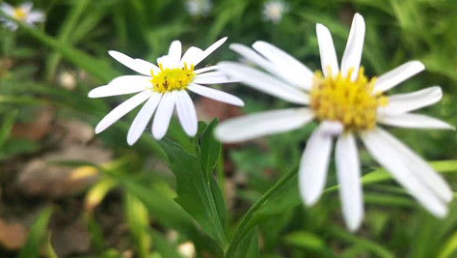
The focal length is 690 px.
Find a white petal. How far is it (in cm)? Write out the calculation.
Position in the image: (262, 124)
Edges: (215, 133), (312, 114)
Span in the image = √((312 − 215)² + (133 − 114)²) = 99 px
Physical span ≈ 1.1 cm
Distance from the camera = focal length × physical span ÷ span in the image = 690 × 1.1 ÷ 99 = 7.7 cm
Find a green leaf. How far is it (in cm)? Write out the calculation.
Position in the image: (195, 190)
Edges: (169, 140), (224, 246)
Span in the image = √((224 − 169)² + (246 − 140)²) = 119 px
Physical span ≈ 1.7 cm
Distance from the camera = focal length × physical span ÷ span in the image = 690 × 1.7 ÷ 119 = 9.9 cm
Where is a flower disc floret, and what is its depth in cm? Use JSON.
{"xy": [346, 100], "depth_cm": 8.7}
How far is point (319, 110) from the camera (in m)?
0.085
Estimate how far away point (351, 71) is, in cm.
9.3
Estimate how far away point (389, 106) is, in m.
0.090
